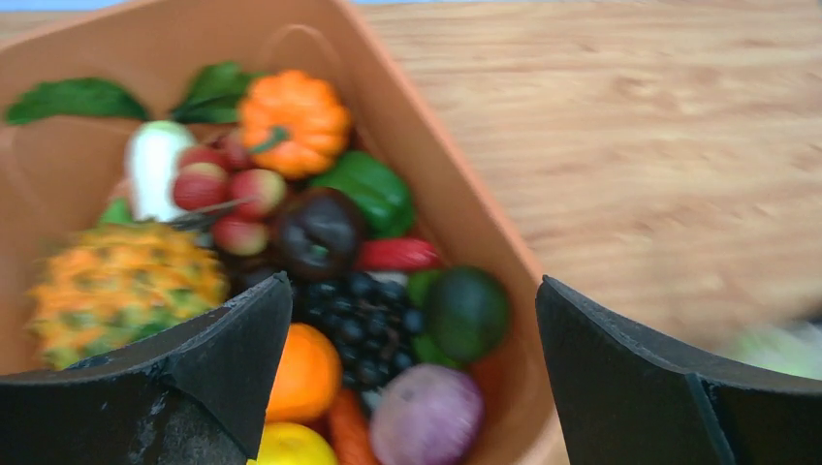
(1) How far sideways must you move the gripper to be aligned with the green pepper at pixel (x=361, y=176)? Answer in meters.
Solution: To line the gripper up with the green pepper at pixel (x=361, y=176), it needs to move 0.04 m left.
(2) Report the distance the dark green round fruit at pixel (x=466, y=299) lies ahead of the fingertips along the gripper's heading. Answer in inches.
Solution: Along where the gripper points, the separation between its tips and the dark green round fruit at pixel (x=466, y=299) is 2 in.
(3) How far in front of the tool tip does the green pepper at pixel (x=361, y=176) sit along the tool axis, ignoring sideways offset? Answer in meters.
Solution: The forward distance from the fingertips along the approach axis to the green pepper at pixel (x=361, y=176) is 0.16 m.
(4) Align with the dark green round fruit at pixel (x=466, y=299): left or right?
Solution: Horizontally, the dark green round fruit at pixel (x=466, y=299) is offset from the gripper to the right.
